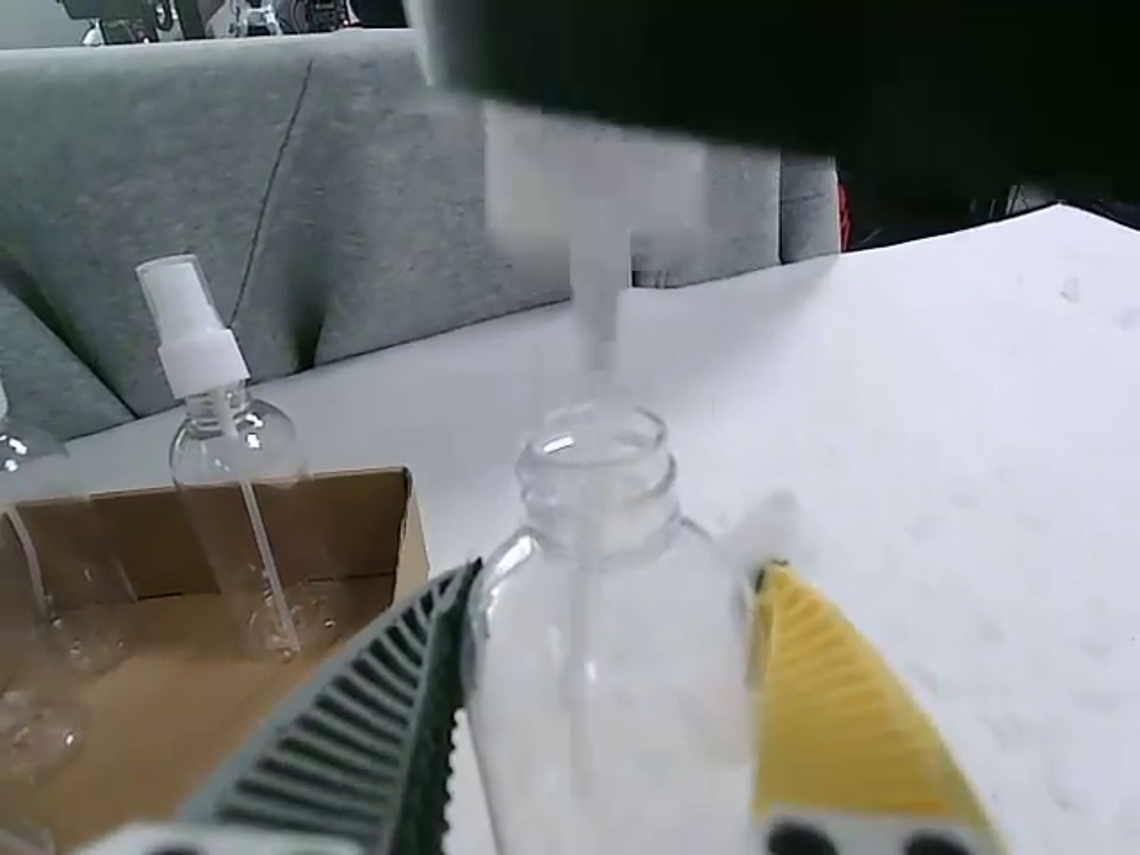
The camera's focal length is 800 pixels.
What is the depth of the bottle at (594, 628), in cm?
11.1
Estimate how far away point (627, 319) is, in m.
0.542
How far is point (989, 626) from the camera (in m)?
0.295
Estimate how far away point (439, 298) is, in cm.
48.2
